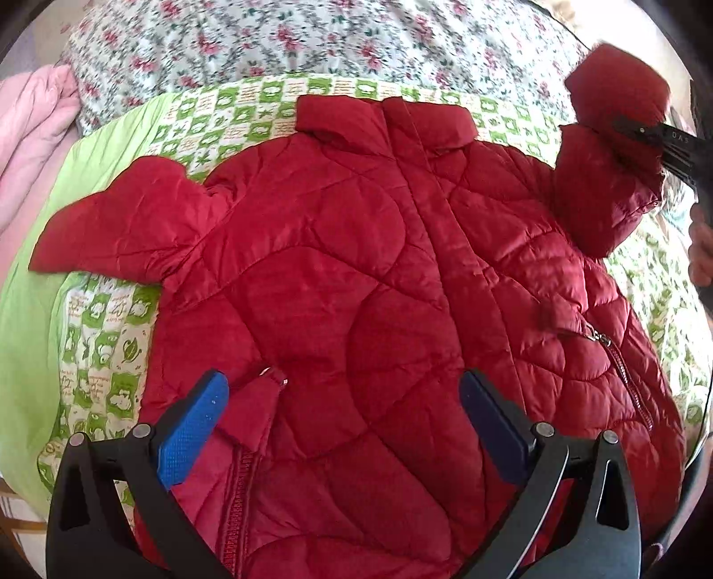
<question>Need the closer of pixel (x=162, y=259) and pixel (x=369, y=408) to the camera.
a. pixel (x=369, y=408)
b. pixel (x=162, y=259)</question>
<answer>a</answer>
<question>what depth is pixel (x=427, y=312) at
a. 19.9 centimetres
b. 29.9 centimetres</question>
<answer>a</answer>
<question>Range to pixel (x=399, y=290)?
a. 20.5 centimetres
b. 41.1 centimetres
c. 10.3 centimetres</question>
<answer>a</answer>
